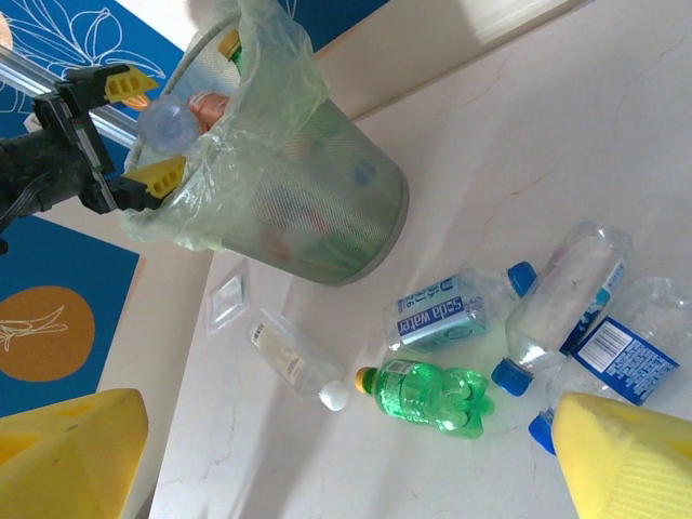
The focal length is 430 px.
Question: If this photo were printed on thin paper and viewed from the front, which side would the blue cap at <508, 375> be on, right or left?
Answer: Right.

Question: Does the blue-capped bottle at <455, 308> fall inside the left half of the frame?
Answer: No.

